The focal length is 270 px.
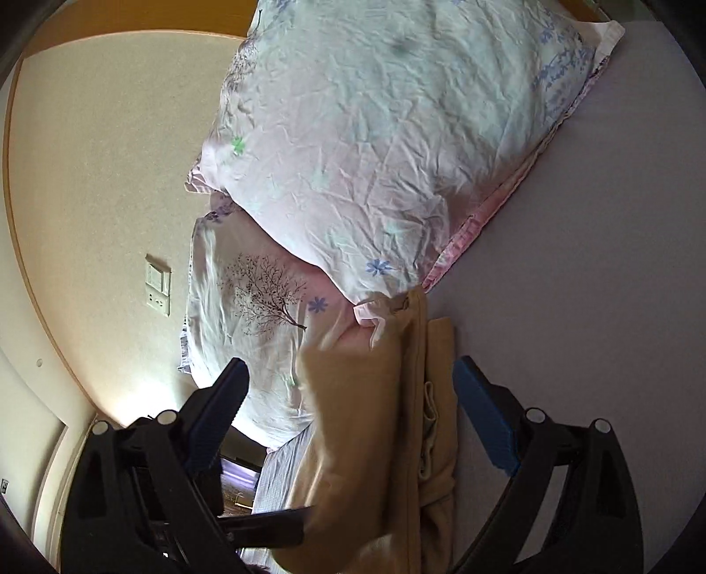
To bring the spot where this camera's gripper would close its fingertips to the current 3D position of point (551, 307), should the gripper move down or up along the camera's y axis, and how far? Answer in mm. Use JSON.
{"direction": "up", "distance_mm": 25}

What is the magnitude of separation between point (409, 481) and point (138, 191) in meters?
0.662

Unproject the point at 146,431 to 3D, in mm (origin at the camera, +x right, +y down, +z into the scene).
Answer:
(-60, 41, 54)

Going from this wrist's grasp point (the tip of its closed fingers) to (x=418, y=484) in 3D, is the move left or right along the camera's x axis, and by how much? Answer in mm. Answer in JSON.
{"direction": "right", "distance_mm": 40}

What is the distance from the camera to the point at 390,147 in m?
0.198

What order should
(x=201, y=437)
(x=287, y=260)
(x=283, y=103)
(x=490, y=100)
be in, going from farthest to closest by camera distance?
(x=287, y=260) > (x=283, y=103) > (x=490, y=100) > (x=201, y=437)

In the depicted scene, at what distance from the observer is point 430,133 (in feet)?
0.601

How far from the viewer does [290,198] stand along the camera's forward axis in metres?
0.258

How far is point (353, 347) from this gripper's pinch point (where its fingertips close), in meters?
0.235

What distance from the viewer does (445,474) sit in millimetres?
136

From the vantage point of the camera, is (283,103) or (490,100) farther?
(283,103)

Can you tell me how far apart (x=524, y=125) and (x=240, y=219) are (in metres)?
0.372

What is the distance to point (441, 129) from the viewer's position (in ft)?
0.590

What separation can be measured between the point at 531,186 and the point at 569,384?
17.7cm

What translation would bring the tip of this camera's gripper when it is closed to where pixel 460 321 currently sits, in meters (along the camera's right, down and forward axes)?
(0.095, -0.008, 0.095)

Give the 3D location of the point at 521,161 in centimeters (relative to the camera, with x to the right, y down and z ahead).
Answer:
(15.9, -11.8, 19.7)

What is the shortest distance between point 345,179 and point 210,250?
0.845 ft

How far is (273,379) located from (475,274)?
34.1 centimetres

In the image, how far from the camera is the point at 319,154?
0.217 meters

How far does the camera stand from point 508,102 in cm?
15.4

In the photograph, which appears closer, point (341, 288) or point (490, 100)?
point (490, 100)

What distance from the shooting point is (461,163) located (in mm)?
199

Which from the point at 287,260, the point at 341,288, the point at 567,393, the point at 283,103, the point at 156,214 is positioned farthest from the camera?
the point at 156,214

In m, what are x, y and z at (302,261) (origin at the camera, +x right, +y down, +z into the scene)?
(-0.068, -0.038, 0.375)

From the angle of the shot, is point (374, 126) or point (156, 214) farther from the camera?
point (156, 214)

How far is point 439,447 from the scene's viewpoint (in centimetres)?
15.1

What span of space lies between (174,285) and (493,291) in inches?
25.98
